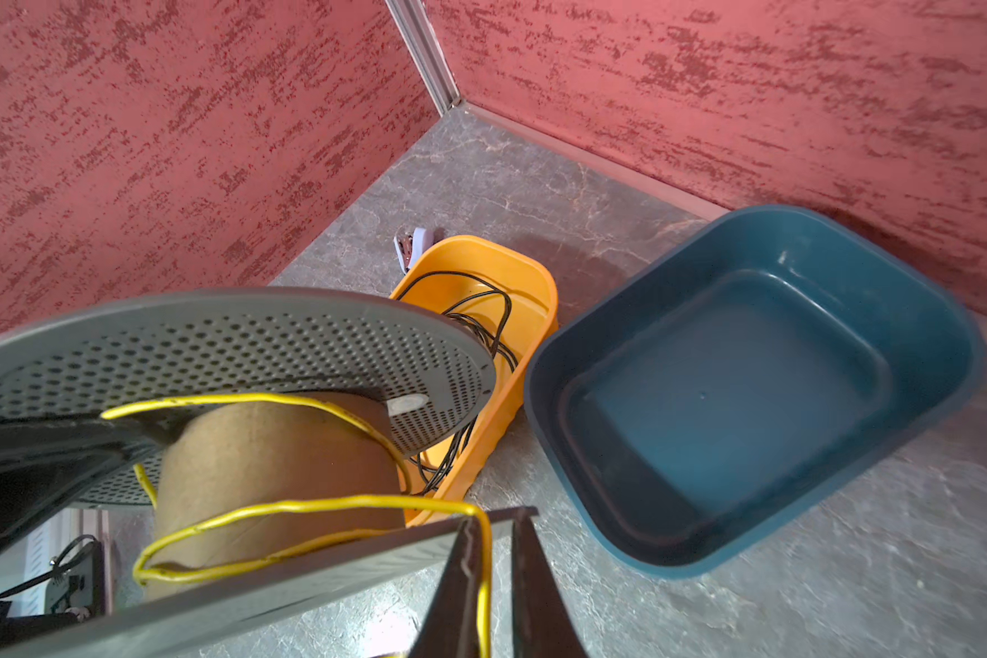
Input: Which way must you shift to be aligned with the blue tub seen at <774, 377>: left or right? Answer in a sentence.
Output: The lateral correction needed for the blue tub seen at <774, 377> is to the right.
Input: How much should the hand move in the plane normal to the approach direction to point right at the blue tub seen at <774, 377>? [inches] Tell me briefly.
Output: Go 8.5in to the right and 2.9in down.
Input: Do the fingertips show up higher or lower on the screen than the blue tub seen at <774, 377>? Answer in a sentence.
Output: The fingertips are lower in the frame.
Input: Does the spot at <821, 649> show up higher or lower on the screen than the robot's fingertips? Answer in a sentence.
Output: The spot at <821, 649> is lower in the camera image.
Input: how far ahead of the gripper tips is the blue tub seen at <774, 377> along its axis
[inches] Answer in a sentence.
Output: For the fingertips to be even with the blue tub seen at <774, 377>, the arm must advance 6.8in.
